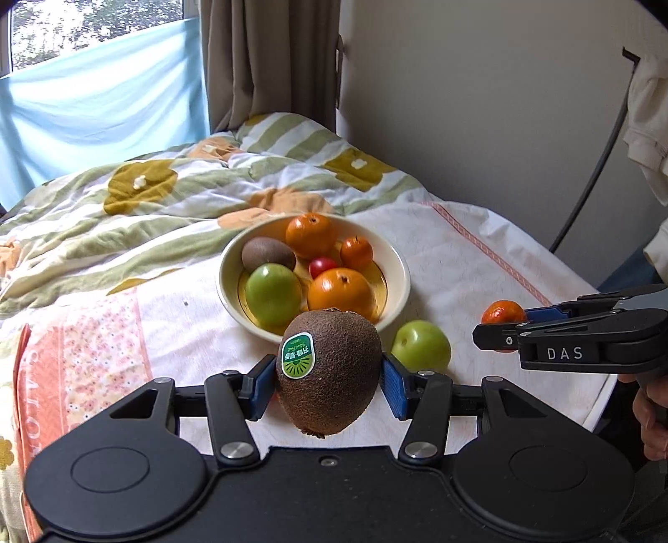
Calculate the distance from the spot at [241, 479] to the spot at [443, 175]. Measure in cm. roughly 115.7 cm
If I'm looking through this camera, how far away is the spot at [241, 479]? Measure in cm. roughly 5.3 cm
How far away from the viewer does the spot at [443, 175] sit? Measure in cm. roughly 102.5 cm
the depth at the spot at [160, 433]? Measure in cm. roughly 6.2 cm
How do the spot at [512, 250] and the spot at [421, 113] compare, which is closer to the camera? the spot at [512, 250]
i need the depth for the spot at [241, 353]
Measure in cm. roughly 28.1 cm
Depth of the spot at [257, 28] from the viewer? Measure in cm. roughly 85.4 cm
